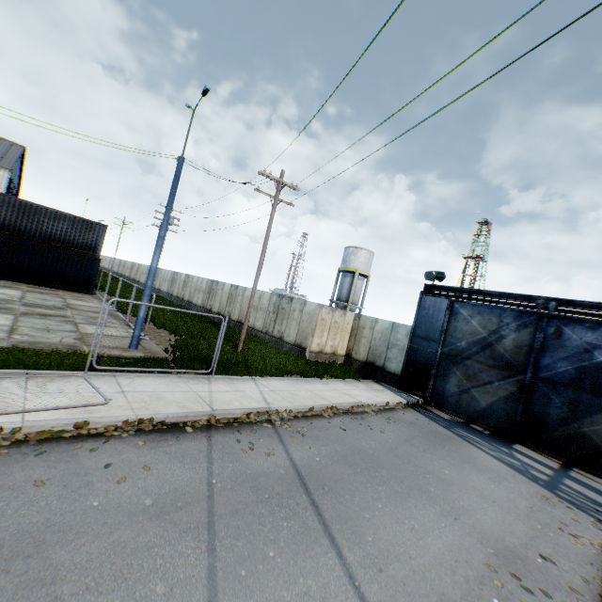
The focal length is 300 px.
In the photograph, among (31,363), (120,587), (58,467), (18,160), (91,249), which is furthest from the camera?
(18,160)

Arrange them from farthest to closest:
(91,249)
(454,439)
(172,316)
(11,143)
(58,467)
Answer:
(11,143), (91,249), (172,316), (454,439), (58,467)

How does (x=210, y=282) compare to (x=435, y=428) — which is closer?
(x=435, y=428)

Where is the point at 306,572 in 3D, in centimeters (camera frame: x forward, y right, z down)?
(400, 7, 361)

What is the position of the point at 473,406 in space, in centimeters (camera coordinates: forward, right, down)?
(1405, 806, 494)

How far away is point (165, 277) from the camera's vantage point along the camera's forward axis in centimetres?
3941

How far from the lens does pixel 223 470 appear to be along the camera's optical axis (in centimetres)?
577

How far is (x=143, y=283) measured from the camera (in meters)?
46.4

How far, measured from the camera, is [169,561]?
12.1 ft

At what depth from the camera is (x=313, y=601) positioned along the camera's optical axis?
3633mm

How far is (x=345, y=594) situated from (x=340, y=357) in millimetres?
15967

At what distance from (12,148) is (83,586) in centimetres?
6413

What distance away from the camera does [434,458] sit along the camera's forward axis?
29.1 feet

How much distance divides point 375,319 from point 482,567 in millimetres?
14288

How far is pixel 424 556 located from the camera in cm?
483

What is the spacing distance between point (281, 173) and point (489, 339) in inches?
509

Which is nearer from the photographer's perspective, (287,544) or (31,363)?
(287,544)

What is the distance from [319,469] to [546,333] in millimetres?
11836

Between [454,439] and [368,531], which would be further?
[454,439]

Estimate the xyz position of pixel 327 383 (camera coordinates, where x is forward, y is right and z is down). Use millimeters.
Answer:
(14102, 1256, 3856)

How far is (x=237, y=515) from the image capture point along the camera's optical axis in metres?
4.70

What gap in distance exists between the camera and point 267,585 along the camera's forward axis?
12.1 ft

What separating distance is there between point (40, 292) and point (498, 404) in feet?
88.7
